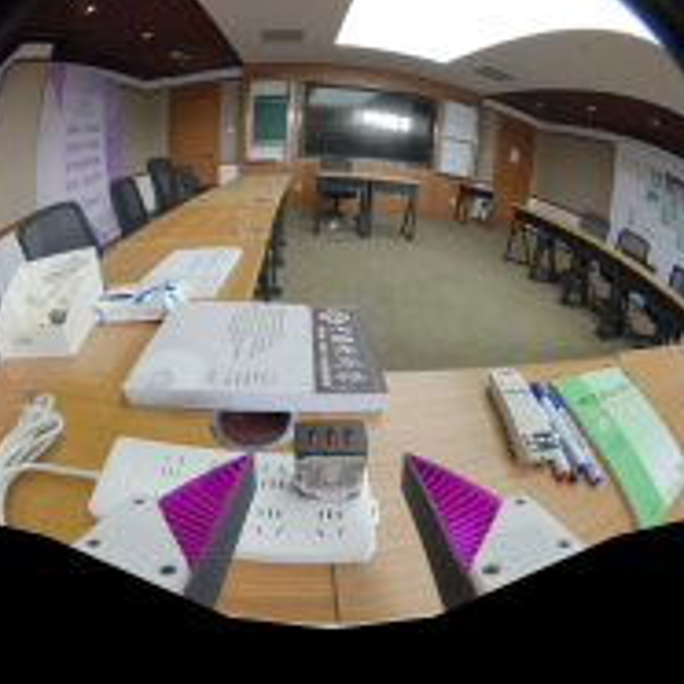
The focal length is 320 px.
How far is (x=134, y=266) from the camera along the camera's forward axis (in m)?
0.639

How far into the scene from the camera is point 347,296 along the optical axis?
2.303m

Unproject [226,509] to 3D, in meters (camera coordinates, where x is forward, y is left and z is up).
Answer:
(0.098, 0.041, -0.060)

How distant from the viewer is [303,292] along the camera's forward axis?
7.481 ft

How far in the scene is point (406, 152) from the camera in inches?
187.80

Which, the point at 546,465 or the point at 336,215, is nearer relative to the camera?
the point at 546,465

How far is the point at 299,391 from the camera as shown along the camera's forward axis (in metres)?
0.310

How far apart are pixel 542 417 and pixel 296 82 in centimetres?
560.8

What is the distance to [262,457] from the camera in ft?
0.781

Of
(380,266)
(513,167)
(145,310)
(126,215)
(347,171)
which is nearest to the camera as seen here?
(145,310)

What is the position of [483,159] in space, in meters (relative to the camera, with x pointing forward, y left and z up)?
(5.041, -2.770, 3.491)

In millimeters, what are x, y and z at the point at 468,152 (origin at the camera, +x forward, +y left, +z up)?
(4889, -2397, 3504)

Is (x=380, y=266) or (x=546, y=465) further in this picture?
(x=380, y=266)

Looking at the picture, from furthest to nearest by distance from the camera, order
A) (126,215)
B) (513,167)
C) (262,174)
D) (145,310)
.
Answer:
(513,167) > (262,174) > (126,215) > (145,310)

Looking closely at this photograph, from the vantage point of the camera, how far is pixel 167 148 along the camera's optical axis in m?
4.129

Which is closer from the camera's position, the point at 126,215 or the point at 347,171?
the point at 126,215

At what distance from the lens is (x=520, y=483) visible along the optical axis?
0.254 meters

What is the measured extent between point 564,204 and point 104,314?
22.782ft

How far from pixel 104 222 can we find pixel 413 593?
453.1 cm

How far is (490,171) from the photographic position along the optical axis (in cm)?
518.3

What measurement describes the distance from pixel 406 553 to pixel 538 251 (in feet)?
12.499

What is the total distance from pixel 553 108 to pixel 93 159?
6941mm

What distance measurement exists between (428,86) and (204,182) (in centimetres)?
427.8
